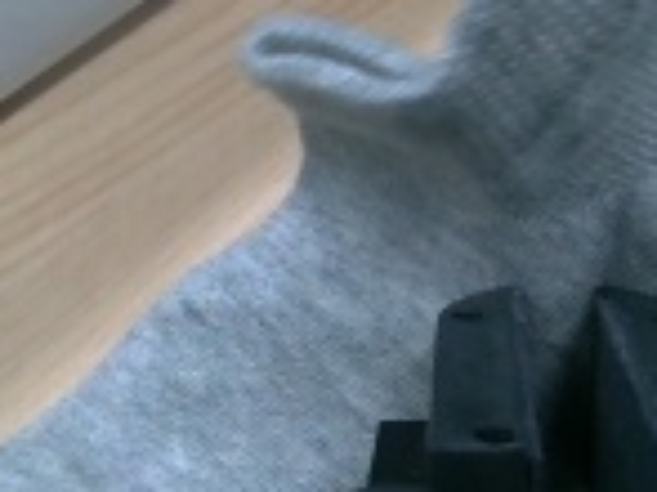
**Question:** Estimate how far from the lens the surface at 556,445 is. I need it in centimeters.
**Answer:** Its depth is about 9.6 cm.

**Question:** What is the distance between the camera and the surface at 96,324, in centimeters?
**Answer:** It's roughly 13.5 cm from the lens.

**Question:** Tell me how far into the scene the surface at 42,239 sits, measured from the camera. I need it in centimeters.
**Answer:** Maybe 14.6 cm.

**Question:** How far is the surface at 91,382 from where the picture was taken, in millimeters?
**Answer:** Somewhere near 127 mm.

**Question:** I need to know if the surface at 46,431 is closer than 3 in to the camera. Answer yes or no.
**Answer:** no

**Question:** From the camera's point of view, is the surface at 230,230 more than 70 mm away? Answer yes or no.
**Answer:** yes

